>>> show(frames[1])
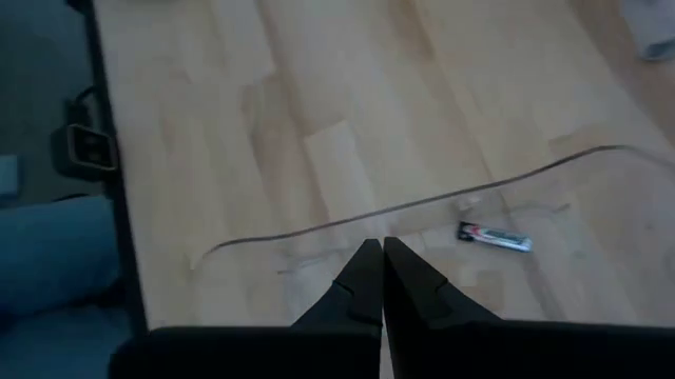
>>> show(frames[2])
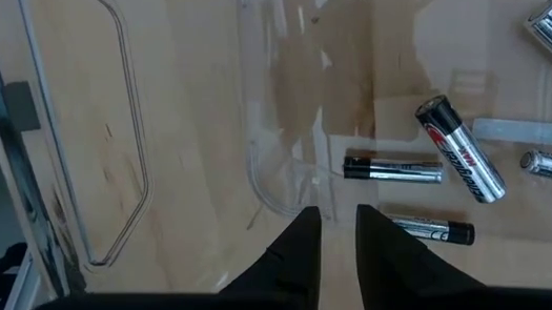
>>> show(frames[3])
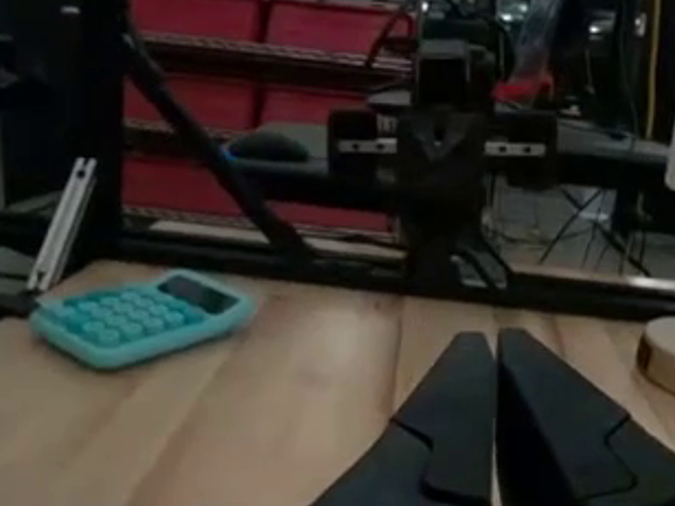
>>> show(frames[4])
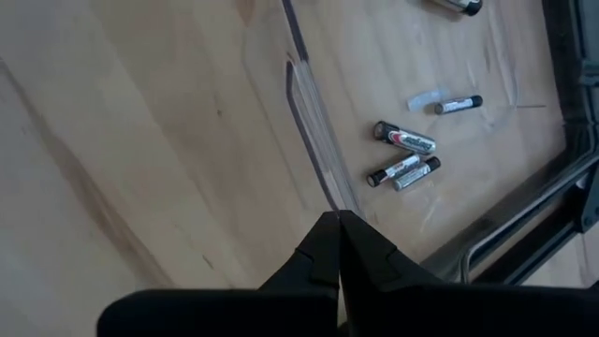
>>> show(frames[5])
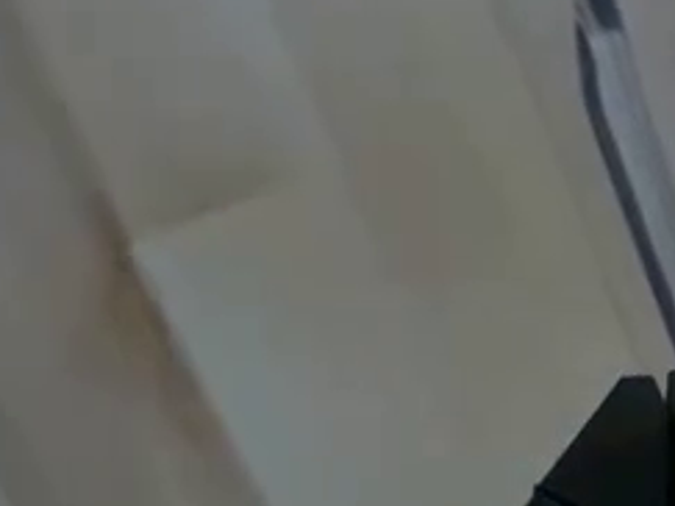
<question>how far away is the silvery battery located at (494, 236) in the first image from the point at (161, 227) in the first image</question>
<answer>roughly 29.6 centimeters</answer>
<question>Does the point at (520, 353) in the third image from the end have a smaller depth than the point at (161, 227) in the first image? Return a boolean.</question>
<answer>true</answer>
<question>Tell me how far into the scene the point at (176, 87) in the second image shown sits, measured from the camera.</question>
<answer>roughly 16.8 centimeters</answer>
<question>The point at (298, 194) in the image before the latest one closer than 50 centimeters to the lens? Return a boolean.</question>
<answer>true</answer>
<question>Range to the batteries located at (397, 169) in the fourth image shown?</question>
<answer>roughly 23.2 centimeters</answer>
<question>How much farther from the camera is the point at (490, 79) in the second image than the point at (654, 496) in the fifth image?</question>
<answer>6.4 centimeters</answer>
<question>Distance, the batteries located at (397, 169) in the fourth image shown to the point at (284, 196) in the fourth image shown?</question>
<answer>roughly 9.1 centimeters</answer>
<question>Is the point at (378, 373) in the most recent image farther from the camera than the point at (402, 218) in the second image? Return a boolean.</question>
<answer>true</answer>
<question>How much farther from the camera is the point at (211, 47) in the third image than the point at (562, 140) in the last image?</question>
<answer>251.1 centimeters</answer>
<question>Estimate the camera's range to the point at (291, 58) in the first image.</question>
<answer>roughly 33.0 centimeters</answer>
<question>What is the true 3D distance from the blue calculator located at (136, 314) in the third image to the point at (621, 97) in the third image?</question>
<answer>roughly 109.4 centimeters</answer>
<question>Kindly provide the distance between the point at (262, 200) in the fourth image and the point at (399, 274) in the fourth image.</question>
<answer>roughly 14.2 centimeters</answer>
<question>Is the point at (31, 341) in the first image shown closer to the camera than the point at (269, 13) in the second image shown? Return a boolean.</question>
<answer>false</answer>
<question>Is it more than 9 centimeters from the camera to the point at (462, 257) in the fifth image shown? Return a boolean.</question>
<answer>true</answer>
